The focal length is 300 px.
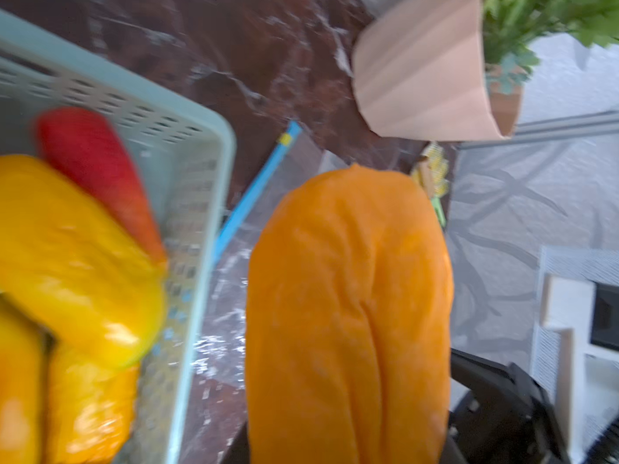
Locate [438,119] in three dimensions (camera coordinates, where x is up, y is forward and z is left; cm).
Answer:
(13.0, 34.4, -15.9)

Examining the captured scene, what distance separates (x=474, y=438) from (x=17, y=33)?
0.302 meters

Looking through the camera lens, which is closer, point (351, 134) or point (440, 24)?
point (440, 24)

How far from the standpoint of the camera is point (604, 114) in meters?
0.530

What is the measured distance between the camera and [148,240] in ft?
0.733

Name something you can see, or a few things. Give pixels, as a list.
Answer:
- mango (345,316)

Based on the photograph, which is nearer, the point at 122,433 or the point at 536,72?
the point at 122,433

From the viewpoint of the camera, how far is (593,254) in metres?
0.487

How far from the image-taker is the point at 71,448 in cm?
20.0

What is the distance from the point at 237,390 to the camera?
331 millimetres

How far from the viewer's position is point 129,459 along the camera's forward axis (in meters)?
0.238

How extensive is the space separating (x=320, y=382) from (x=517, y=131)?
0.812 meters

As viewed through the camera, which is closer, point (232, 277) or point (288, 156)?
point (232, 277)

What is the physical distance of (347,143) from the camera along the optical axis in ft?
1.378

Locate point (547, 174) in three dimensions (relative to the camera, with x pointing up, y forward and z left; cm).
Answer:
(12.2, 61.1, -54.0)

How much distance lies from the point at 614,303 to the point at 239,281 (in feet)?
0.970

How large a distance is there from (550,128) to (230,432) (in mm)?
797

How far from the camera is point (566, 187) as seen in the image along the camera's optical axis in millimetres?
582
